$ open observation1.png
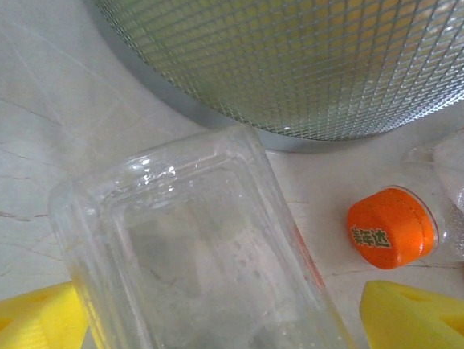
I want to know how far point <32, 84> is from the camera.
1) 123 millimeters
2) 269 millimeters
1

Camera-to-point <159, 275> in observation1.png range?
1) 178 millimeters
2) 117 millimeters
2

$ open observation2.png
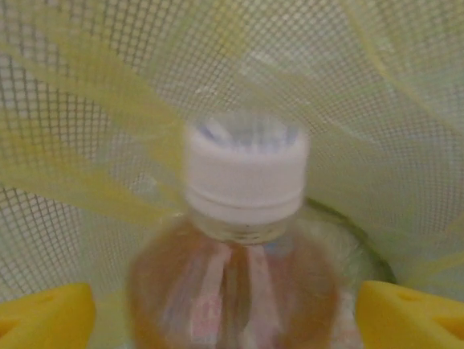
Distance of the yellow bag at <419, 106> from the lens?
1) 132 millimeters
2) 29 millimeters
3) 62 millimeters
1

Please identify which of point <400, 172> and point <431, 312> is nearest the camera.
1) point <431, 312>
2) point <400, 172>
1

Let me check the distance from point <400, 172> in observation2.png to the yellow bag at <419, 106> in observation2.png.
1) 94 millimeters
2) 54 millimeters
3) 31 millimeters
2

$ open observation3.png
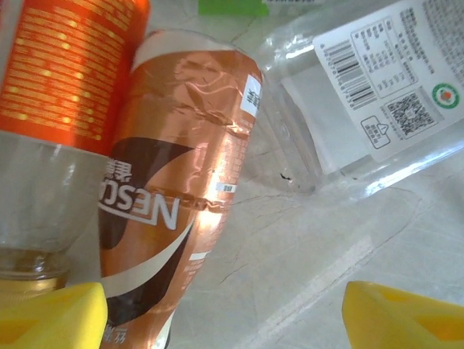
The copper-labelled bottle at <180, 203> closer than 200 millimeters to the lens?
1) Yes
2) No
1

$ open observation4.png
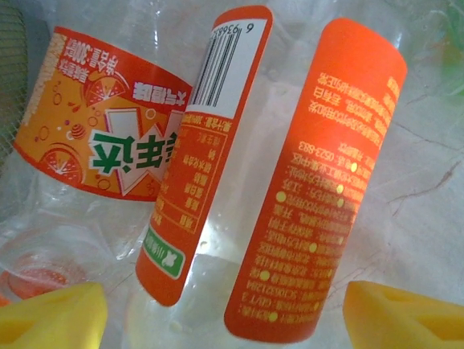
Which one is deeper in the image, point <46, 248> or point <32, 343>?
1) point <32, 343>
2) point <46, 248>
2

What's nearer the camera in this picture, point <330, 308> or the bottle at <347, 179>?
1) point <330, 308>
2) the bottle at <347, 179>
2

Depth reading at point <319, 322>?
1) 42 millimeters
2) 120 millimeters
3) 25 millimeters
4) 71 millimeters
2

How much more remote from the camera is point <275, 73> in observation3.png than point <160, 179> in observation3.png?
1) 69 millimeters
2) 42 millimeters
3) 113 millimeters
1

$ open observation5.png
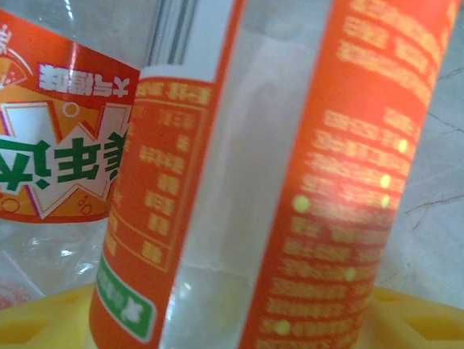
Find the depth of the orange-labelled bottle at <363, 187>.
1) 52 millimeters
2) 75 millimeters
1

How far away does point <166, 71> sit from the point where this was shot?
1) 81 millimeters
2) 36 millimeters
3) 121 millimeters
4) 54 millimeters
4

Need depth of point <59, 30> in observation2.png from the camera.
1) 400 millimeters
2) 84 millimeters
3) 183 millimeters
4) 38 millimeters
2

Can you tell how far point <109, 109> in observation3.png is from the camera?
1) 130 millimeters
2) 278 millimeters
1

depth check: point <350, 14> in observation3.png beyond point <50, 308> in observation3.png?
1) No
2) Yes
2

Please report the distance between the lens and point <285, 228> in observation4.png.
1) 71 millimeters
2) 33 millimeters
1

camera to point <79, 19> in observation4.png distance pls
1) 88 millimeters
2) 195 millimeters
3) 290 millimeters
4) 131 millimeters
1

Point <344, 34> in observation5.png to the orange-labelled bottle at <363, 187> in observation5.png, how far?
24 millimeters

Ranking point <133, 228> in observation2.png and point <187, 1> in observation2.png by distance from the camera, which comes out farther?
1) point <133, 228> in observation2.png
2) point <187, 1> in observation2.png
1

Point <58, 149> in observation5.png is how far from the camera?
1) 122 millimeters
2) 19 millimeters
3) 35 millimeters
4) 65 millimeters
4

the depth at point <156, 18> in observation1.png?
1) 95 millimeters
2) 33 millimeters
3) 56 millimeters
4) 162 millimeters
1

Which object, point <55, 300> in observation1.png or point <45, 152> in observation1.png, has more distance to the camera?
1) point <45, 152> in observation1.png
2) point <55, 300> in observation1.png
1

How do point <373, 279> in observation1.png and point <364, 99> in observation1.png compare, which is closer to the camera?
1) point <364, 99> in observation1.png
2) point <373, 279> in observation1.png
1

